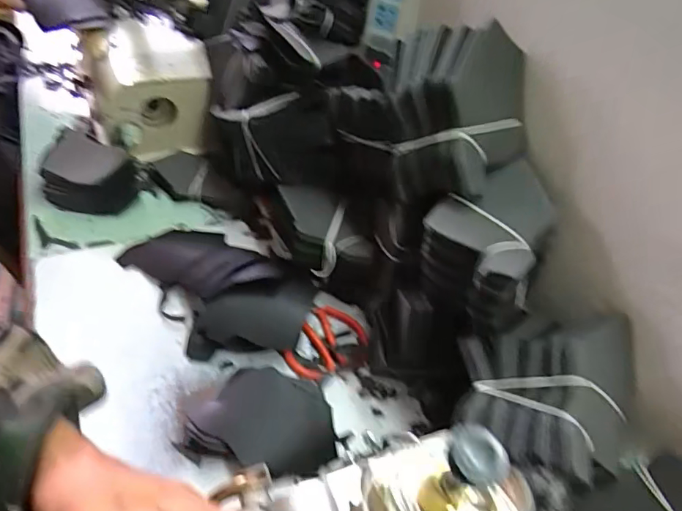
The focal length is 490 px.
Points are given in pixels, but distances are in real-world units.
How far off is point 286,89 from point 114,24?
1.226 ft

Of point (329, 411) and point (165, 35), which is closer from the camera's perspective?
point (329, 411)

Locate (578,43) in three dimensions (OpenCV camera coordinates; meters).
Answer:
(0.301, -0.269, 0.625)

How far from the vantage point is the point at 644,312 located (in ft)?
1.487

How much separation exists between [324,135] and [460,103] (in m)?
0.181

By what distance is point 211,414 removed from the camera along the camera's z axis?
1.783ft

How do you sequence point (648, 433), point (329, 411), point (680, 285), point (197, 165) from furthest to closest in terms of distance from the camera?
point (197, 165) > point (329, 411) > point (648, 433) > point (680, 285)

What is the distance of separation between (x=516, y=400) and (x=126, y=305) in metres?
0.484

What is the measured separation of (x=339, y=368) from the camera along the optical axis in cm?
61.2

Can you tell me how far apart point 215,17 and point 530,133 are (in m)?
0.583

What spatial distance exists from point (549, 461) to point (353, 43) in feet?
1.984

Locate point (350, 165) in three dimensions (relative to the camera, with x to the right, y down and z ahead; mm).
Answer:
(11, -111, 599)

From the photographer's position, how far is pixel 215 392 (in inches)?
21.87

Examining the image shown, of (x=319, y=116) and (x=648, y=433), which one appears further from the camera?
(x=319, y=116)

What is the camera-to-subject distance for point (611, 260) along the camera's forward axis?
0.486 m

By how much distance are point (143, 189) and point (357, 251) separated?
37.6 centimetres

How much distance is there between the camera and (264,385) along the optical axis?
1.829 feet

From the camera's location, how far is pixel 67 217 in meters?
0.713

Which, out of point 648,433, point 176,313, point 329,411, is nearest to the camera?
point 648,433

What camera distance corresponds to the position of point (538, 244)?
0.477 metres

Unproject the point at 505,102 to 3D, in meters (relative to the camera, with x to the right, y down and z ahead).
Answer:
(0.166, -0.155, 0.498)

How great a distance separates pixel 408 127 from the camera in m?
0.529

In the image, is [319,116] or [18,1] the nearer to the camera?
[319,116]
